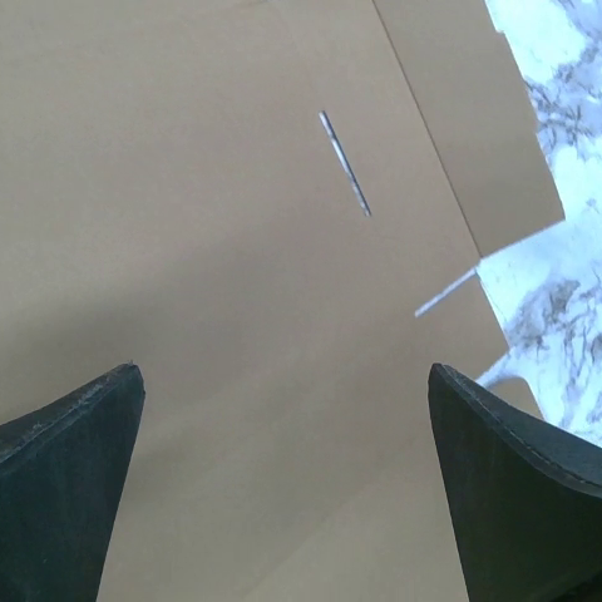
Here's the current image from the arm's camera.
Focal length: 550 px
**Question:** Should the camera swing right or left to bring the cardboard at column 67, row 207 toward the centre of the view?
**Answer:** left

**Question:** Nudging the cardboard at column 67, row 207 so it sits further from the image's vertical centre line means moving it which way, left or right?
**Answer:** left

